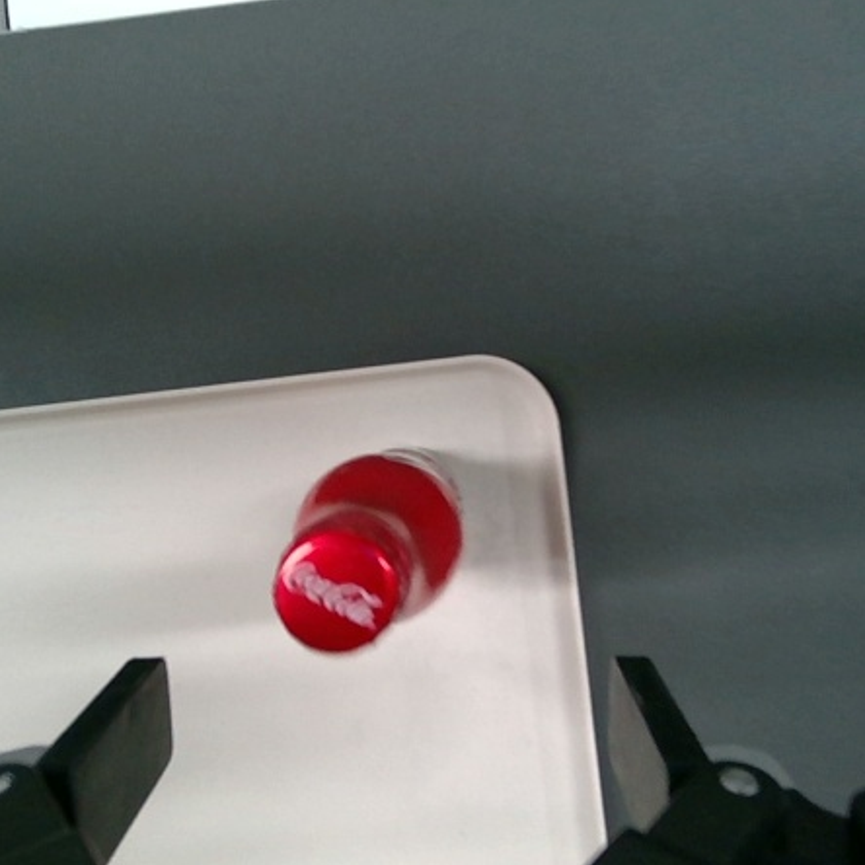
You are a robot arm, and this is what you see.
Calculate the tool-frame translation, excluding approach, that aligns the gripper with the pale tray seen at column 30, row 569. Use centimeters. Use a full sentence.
Aligning the claw with the pale tray seen at column 30, row 569 in gripper coordinates takes 17cm to the left and 4cm down.
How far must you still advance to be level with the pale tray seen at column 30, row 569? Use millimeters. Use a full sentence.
The axial distance from the jaws to the pale tray seen at column 30, row 569 is 182mm.
